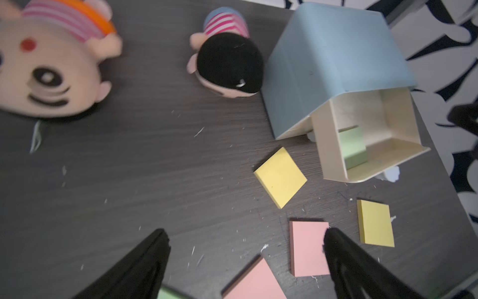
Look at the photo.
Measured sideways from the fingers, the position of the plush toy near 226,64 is 23 mm left.
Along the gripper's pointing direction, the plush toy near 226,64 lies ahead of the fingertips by 207 mm.
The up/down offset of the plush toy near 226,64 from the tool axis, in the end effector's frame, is 74 mm up.
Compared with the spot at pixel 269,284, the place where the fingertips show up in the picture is higher.
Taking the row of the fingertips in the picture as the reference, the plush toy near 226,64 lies above it.
